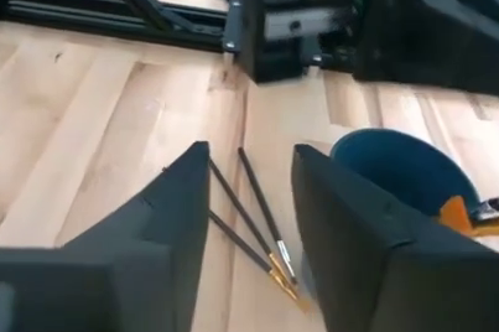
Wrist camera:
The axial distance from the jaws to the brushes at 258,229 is 18.4 centimeters.
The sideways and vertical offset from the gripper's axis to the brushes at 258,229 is 2.1 centimeters right and 14.7 centimeters down.
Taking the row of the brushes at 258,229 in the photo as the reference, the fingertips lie above it.
